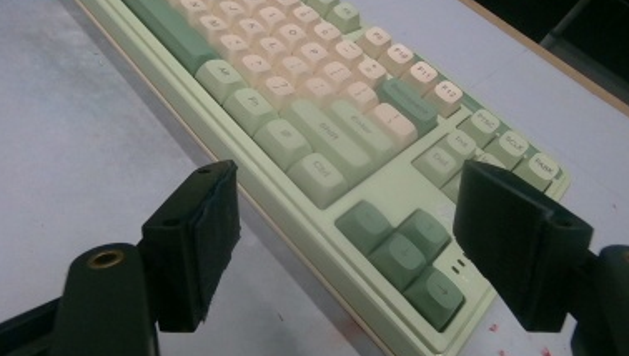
Q: Estimate how far from the lens the surface at (168, 341) is.
[a] 49 millimetres [b] 78 millimetres [c] 126 millimetres
A: [c] 126 millimetres
Q: Judge whether the surface at (366, 336) lies more than 400 millimetres away from the camera.
[a] No [b] Yes
A: [a] No
Q: Estimate the camera's range to the surface at (584, 185).
[a] 126 millimetres [b] 29 millimetres [c] 263 millimetres [d] 60 millimetres
A: [c] 263 millimetres
Q: distance camera the surface at (520, 310)
[a] 161 millimetres [b] 75 millimetres
A: [b] 75 millimetres
